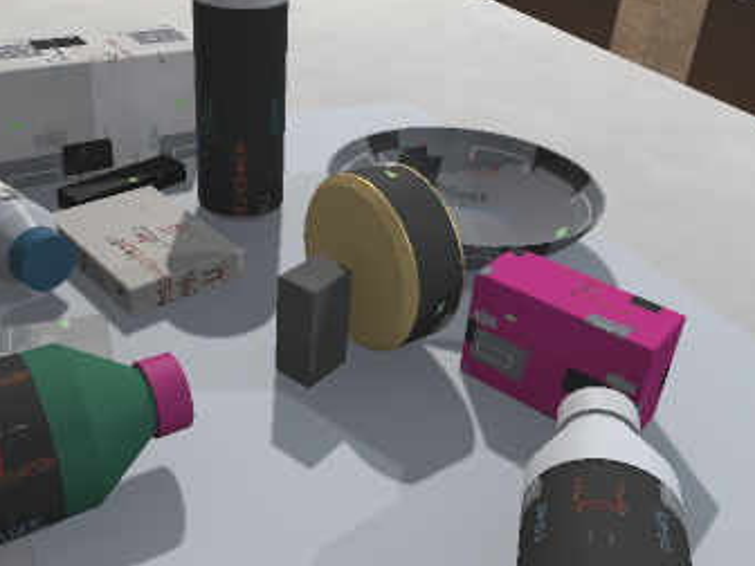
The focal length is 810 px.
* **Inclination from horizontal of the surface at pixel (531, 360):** 90 degrees
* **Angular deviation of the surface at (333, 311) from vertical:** 0 degrees
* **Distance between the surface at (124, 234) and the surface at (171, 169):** 97 millimeters
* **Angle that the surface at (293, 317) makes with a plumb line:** 0 degrees
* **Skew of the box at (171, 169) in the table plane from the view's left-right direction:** 51 degrees
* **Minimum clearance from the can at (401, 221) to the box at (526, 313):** 4 millimeters
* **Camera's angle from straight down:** 58 degrees
